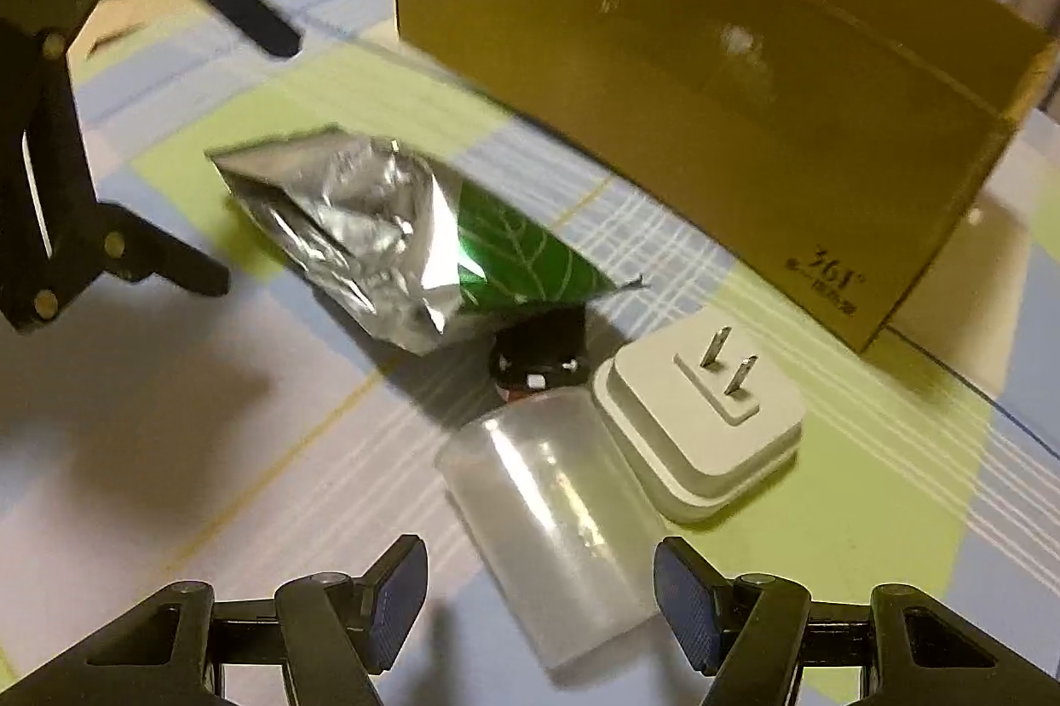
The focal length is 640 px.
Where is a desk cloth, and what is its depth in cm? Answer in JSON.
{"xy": [926, 490], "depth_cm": 22.4}
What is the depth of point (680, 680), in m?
0.18
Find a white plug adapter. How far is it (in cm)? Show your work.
Location: (700, 427)
Endpoints: (653, 331), (751, 489)
Size in the image = sqrt((751 - 653)^2 + (489 - 331)^2) = 186 px
True size: about 6.3 cm
Depth = focal length * true size / size in the image = 640 * 6.3 / 186 = 21.7 cm
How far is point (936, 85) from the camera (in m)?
0.16
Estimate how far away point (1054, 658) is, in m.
0.19
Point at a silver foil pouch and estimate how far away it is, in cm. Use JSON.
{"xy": [372, 235], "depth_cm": 22.0}
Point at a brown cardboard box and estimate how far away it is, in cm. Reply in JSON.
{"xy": [713, 90], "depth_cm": 22.8}
